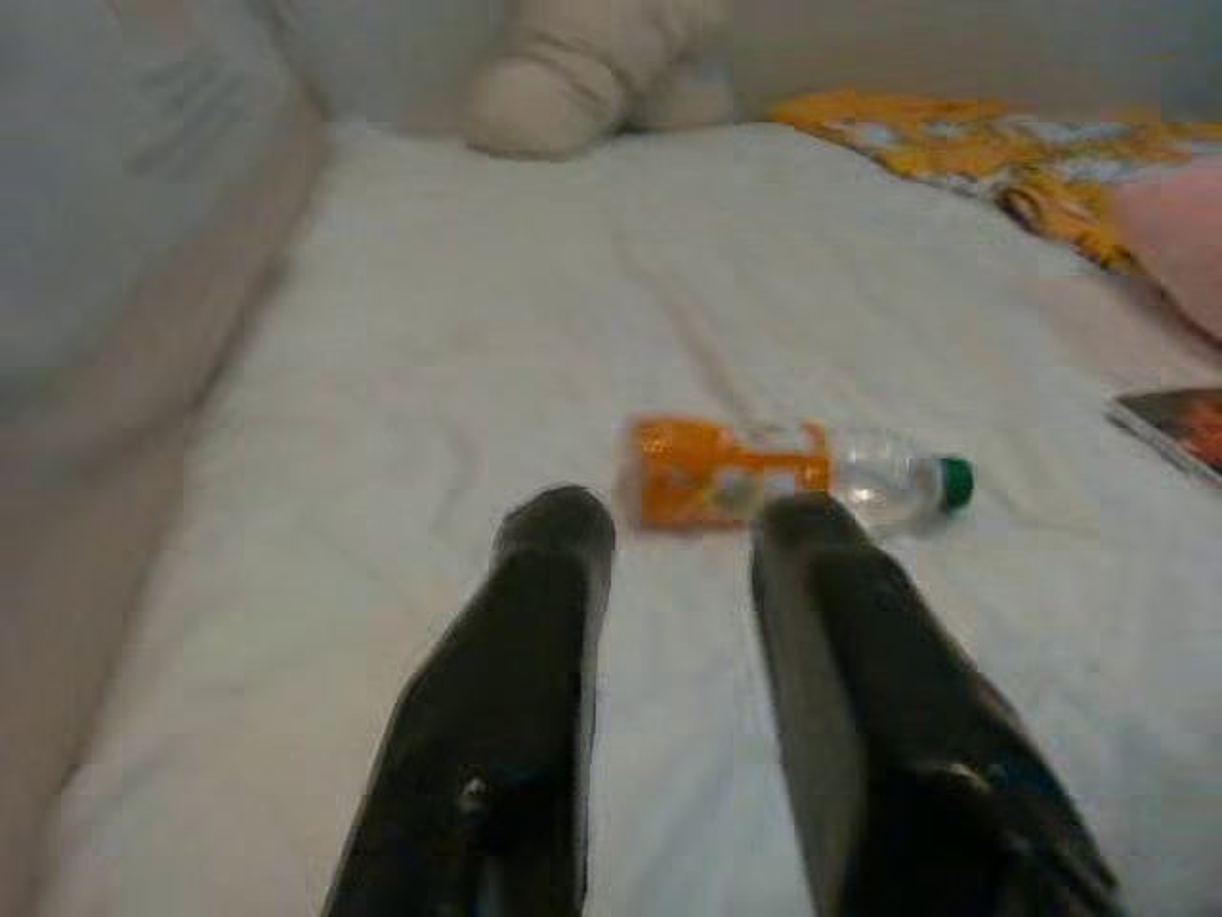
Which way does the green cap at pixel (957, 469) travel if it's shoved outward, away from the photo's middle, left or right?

Right

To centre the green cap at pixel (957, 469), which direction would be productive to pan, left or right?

Right

